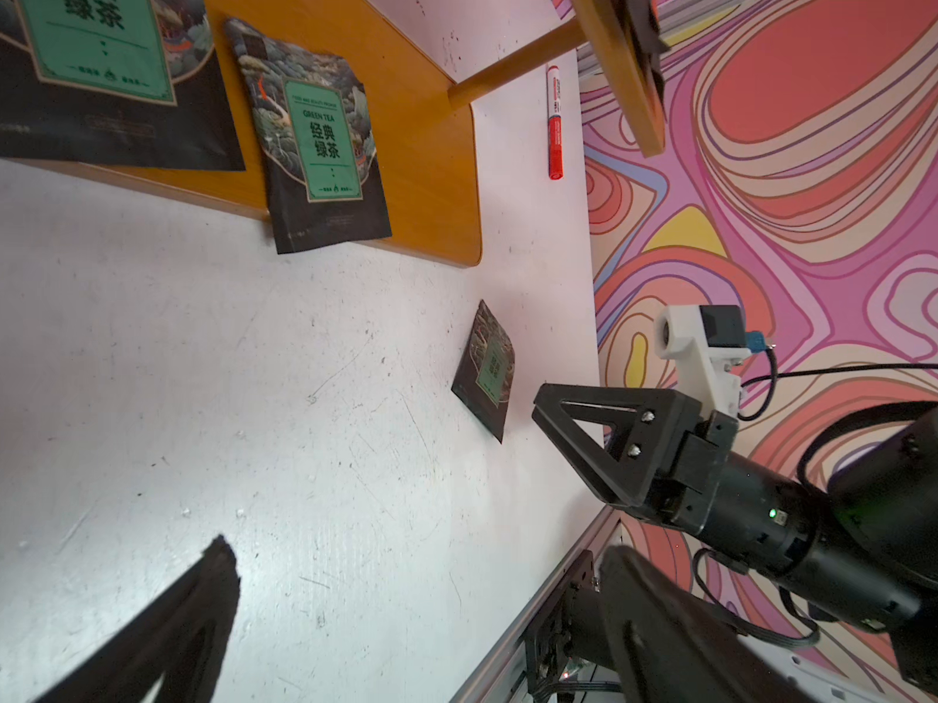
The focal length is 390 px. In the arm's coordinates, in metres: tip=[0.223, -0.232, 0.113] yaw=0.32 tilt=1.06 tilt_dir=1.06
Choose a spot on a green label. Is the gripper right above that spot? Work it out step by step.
Green label: pixel (320, 130)
Spot straight below the gripper: (215, 508)
Gap right in the picture: about 0.028 m
Gap up in the picture: about 0.161 m
Picture right, in the arm's axes = (cos(yaw), sin(yaw)) = (cos(0.32), sin(0.32)) = (0.949, 0.315)
Picture up, in the arm's axes = (-sin(yaw), cos(yaw)) = (-0.315, 0.949)
Move = gap right * picture right + gap up * picture up = 0.028 * (0.949, 0.315) + 0.161 * (-0.315, 0.949) = (-0.024, 0.162) m
Goal = tip + move = (0.223, -0.232) + (-0.024, 0.162) = (0.199, -0.070) m
Distance to move = sqrt((-0.024)^2 + 0.162^2) = 0.164 m
Lined up (within 0.02 m)? 0.164 >= 0.02, so no
